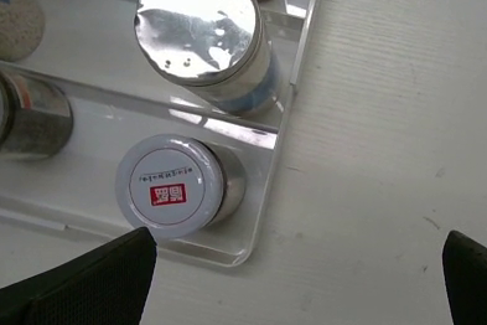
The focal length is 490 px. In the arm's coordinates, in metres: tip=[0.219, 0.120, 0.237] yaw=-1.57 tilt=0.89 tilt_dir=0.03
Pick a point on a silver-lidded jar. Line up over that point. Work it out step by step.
Silver-lidded jar: at (200, 29)
Where the gripper would land: (319, 209)
Offset right in the image: about -0.051 m
Offset up in the image: about 0.088 m
Image right, in the arm's axes = (cos(yaw), sin(yaw)) = (cos(-1.57), sin(-1.57)) = (0.001, -1.000)
Image up, in the arm's axes = (-sin(yaw), cos(yaw)) = (1.000, 0.001)
Move = offset right * image right + offset up * image up = -0.051 * (0.001, -1.000) + 0.088 * (1.000, 0.001) = (0.088, 0.051) m
Target = tip + move = (0.219, 0.120) + (0.088, 0.051) = (0.307, 0.171) m
Distance to move = sqrt(0.088^2 + 0.051^2) = 0.102 m
Lined up to begin with (within 0.02 m)? 0.102 >= 0.02, so no
